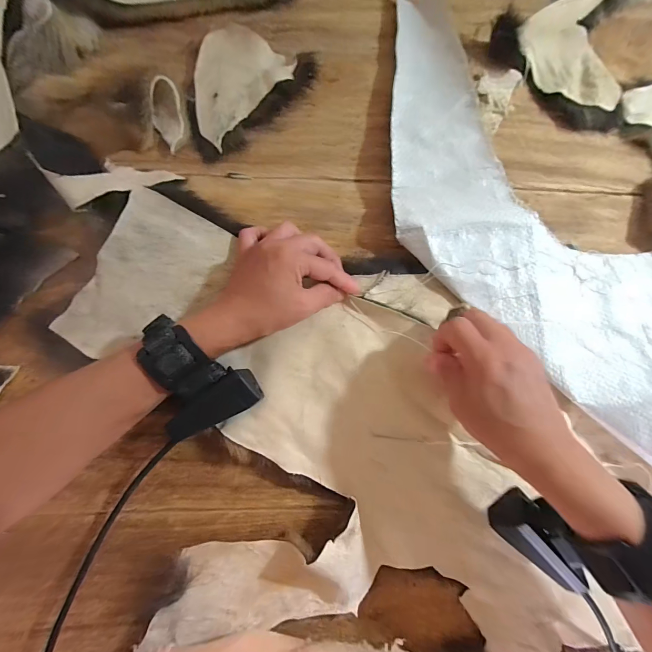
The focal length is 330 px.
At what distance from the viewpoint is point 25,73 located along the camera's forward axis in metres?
0.270

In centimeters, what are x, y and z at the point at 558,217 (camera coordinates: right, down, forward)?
(23.5, -10.9, 33.3)

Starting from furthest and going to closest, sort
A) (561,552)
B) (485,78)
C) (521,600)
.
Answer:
(485,78)
(521,600)
(561,552)

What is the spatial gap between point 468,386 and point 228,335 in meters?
0.172

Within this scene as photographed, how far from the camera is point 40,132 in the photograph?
0.260 m

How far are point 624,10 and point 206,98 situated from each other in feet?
1.581

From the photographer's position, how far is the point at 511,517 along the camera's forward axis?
0.237 meters

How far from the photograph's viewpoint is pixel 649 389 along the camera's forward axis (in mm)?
275

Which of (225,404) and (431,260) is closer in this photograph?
(225,404)

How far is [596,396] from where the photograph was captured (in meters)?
0.281

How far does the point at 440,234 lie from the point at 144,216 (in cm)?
25.9

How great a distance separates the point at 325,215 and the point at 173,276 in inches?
5.99

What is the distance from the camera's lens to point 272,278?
0.246 meters

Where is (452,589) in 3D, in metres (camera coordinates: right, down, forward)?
(0.104, 0.216, 0.270)

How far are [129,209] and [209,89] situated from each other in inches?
5.86

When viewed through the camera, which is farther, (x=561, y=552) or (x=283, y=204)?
(x=283, y=204)

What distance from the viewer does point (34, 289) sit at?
11.10 inches

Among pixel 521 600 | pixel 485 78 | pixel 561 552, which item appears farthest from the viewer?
pixel 485 78

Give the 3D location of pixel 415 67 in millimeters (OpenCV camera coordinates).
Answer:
(90, -263, 333)

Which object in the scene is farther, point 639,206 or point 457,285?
point 639,206

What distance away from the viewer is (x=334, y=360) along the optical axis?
28.4cm

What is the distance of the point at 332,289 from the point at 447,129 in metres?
0.204

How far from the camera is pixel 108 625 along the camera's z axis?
0.815 ft
